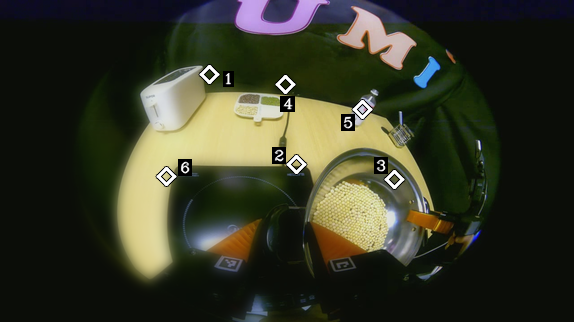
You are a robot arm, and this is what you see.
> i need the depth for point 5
451 millimetres
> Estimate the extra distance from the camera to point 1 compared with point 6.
170 millimetres
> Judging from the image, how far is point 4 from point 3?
537 millimetres
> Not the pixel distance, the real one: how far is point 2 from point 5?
368 millimetres
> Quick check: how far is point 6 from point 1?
470 millimetres
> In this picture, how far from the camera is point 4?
505 millimetres
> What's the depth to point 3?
226 millimetres
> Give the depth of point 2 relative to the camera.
348 millimetres
